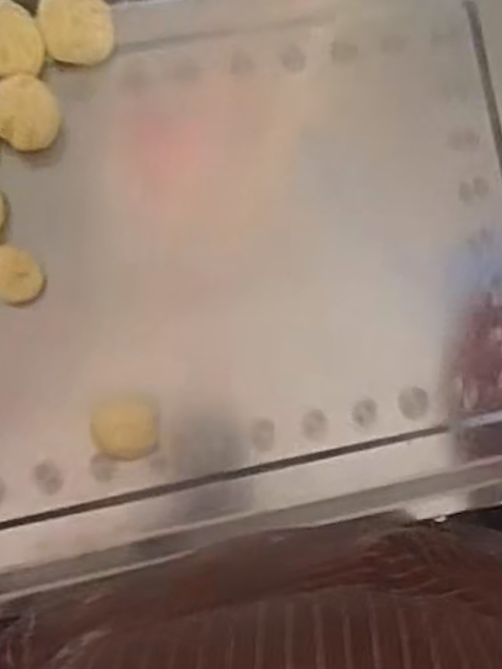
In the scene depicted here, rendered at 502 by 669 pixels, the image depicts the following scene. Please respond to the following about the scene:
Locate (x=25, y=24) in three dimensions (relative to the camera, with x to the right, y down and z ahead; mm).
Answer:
(-118, -162, 494)

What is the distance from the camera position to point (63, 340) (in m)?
0.502

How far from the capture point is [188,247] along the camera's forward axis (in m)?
0.512

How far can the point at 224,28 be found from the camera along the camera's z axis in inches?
20.55

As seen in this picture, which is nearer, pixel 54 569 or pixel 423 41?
pixel 54 569

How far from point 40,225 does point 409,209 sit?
21.0 cm

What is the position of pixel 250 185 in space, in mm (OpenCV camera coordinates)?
(0, -83, 513)

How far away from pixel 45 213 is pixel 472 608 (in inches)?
12.50

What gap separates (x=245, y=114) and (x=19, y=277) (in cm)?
15.5

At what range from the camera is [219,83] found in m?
0.517

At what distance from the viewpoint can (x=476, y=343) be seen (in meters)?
0.518

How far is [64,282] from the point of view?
50.5 centimetres

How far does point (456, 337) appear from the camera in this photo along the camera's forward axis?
0.517m

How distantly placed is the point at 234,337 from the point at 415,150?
151 mm

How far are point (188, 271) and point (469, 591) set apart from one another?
23.8 centimetres

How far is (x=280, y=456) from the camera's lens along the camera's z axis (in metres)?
0.499

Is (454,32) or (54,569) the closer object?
(54,569)

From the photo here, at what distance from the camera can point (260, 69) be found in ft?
1.700

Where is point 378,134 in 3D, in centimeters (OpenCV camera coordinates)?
(7.4, -11.4, 52.0)

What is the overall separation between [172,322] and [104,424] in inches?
2.96
